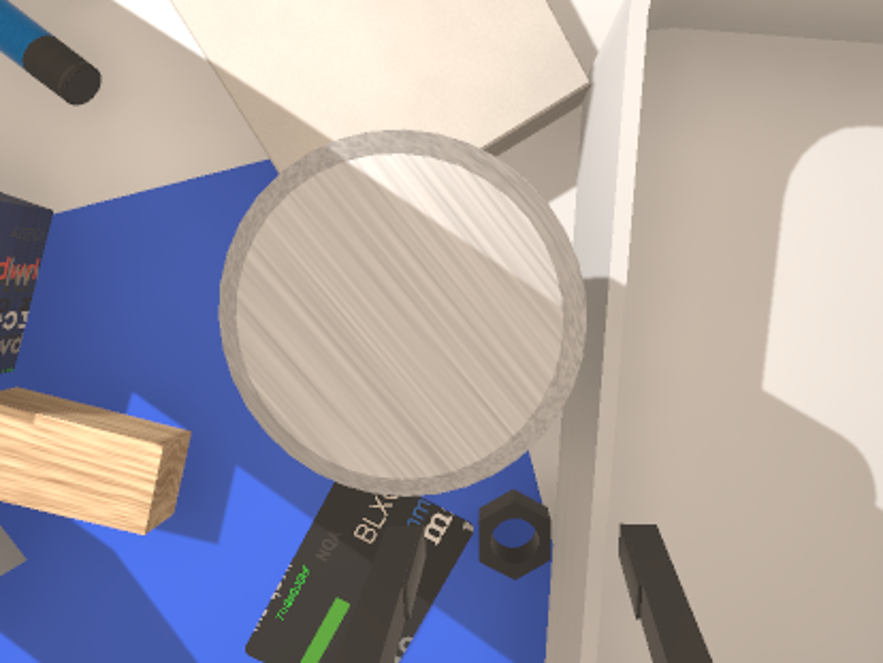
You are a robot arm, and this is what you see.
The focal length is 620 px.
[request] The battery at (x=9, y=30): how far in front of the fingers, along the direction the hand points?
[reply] Around 6.4 cm
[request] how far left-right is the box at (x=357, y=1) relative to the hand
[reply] Left: 4.8 cm
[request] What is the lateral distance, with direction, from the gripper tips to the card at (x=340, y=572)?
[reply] Left: 6.7 cm
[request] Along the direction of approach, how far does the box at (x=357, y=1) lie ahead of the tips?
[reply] Around 5.9 cm
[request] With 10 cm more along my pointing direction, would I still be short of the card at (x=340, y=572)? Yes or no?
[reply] No
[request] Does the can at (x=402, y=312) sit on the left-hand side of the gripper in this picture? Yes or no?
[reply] Yes
